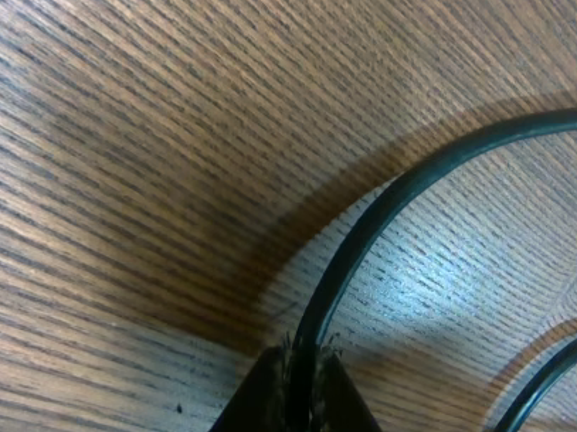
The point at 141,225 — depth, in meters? Somewhere near 0.085 m.
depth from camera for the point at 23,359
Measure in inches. Its depth is about 3.3 in.
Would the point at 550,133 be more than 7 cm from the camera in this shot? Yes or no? yes
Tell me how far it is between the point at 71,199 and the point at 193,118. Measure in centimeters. ~2.5 cm
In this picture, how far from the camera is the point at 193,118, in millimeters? I'd say 82 mm.
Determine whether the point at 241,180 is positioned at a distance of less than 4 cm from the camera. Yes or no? no
